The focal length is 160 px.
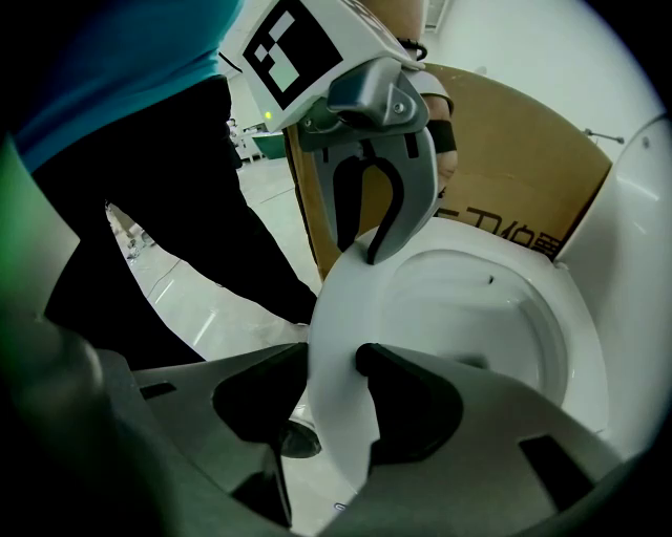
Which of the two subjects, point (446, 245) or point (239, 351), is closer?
point (446, 245)

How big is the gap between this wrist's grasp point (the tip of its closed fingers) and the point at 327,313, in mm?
21

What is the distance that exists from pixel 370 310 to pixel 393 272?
0.04m

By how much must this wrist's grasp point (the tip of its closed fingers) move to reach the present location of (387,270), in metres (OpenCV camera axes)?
(0.051, -0.051, 0.033)

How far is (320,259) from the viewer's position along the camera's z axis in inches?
16.52

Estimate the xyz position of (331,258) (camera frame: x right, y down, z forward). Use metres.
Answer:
(-0.021, -0.024, 0.403)

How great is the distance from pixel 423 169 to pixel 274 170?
3.08 metres

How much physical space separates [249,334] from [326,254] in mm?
451

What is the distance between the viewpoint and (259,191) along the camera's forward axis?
171.3 cm

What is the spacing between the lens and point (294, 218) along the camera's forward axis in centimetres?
117.0

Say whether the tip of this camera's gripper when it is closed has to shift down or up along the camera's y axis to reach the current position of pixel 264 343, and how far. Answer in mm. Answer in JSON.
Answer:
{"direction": "down", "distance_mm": 226}

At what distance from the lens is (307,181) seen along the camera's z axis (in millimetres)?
266

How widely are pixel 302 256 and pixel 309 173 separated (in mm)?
655

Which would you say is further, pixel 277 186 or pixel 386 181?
pixel 277 186

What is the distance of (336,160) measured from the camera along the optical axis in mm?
107

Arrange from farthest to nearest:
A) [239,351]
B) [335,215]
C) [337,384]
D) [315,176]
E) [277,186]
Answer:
1. [277,186]
2. [239,351]
3. [315,176]
4. [335,215]
5. [337,384]

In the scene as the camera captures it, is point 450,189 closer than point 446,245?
No

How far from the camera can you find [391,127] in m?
0.07

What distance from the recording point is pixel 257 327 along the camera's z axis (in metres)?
0.56

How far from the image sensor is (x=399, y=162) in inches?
3.22

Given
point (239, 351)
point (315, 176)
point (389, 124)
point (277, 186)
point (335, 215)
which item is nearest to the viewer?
point (389, 124)

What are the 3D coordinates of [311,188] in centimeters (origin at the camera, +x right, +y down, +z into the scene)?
(-5.2, -14.9, 27.3)

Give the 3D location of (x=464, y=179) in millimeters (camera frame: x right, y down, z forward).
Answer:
(184, -130, 178)

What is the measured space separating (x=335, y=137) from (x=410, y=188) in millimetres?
64

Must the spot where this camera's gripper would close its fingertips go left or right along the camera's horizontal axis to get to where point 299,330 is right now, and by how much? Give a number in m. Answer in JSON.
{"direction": "left", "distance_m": 0.142}

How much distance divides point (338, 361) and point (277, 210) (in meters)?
1.45

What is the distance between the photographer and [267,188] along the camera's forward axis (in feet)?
5.74
